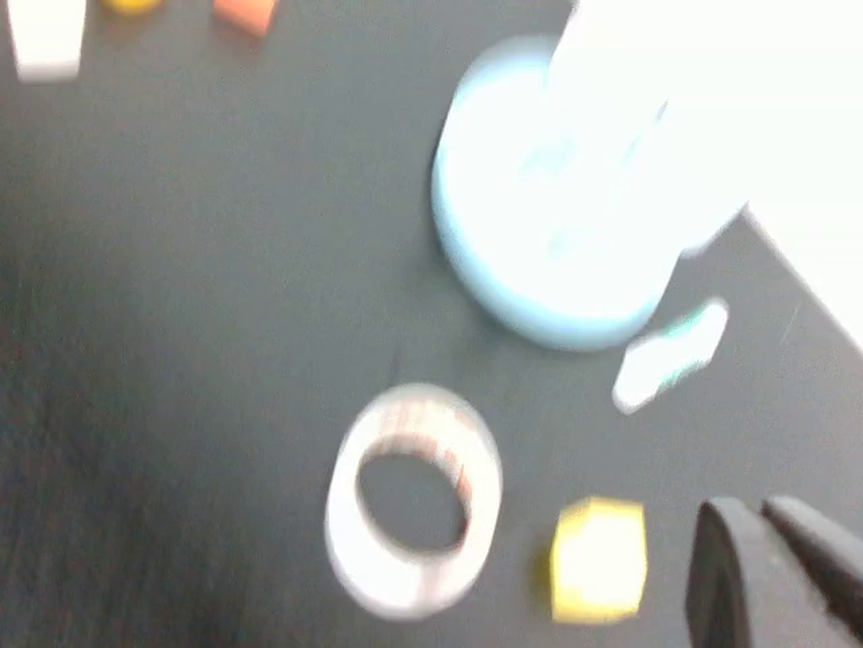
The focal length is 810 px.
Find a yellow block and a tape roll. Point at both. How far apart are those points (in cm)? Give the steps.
Yellow block: at (600, 546), depth ≈ 47.6 cm
Tape roll: at (399, 583), depth ≈ 45.5 cm
Gap in the image plane ≈ 11.7 cm
Depth gap = 47.6 - 45.5 = 2.1 cm
Straight-line distance = √(gap in the image plane² + depth gap²) = √(11.7² + 2.1²) = 11.9 cm
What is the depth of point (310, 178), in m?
0.542
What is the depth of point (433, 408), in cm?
49.4
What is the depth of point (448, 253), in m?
0.564
